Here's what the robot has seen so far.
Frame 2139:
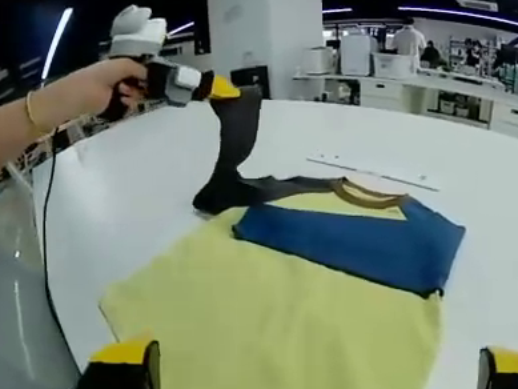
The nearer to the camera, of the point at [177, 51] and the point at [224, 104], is the point at [224, 104].
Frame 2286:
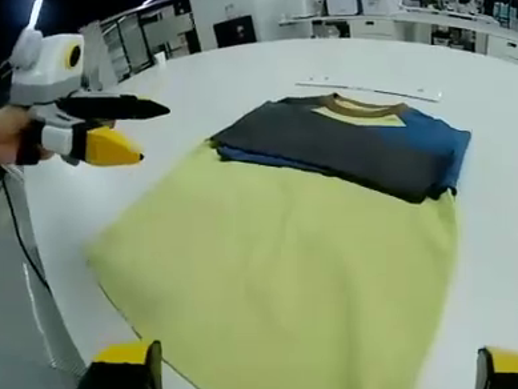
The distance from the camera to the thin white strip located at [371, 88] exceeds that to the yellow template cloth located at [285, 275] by 257 millimeters.
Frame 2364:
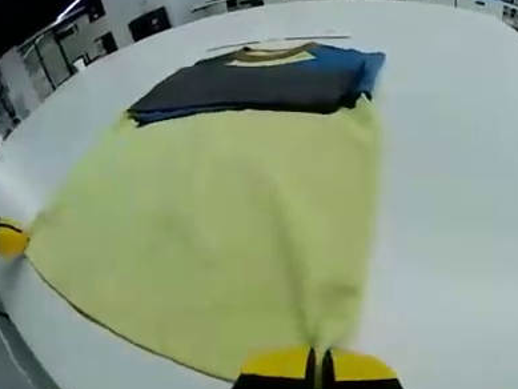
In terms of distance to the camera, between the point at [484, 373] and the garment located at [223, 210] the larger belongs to the garment located at [223, 210].
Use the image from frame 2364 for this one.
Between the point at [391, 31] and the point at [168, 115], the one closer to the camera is the point at [168, 115].
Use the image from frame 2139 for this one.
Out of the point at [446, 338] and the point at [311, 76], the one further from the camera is the point at [311, 76].
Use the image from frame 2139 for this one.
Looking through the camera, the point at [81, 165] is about 975 millimeters away.
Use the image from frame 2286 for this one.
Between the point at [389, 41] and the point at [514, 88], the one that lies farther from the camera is the point at [389, 41].
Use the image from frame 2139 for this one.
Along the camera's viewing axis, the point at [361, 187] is 460 millimeters out.
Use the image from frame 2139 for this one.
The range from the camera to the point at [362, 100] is 2269 millimeters.
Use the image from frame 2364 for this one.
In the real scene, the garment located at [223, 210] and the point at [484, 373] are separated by 180 millimeters, point to point.
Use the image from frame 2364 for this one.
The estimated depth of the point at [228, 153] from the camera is 227 millimeters.
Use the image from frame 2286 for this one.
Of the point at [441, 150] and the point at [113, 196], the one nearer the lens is the point at [441, 150].
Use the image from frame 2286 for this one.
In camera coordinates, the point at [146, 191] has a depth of 367 millimeters.
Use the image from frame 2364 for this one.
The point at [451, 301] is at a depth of 108 millimeters.
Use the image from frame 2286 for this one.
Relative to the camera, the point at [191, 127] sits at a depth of 504 millimeters.
